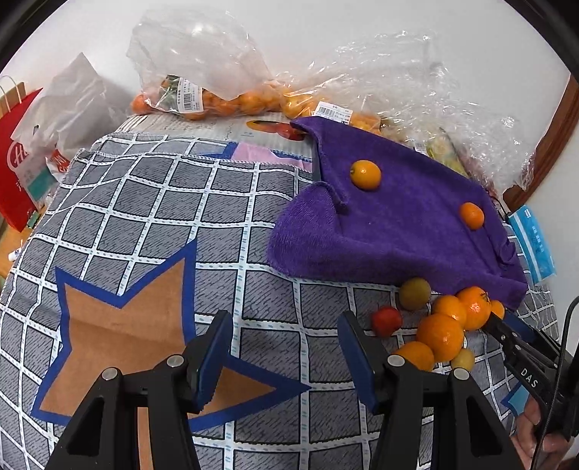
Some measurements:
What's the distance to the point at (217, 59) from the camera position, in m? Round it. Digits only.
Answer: 0.18
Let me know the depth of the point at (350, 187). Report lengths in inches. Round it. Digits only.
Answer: 10
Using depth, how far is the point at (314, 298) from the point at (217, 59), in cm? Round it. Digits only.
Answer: 25
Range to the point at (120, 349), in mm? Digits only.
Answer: 105
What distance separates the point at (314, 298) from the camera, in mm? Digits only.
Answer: 163
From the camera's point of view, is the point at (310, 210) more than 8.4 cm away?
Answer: yes
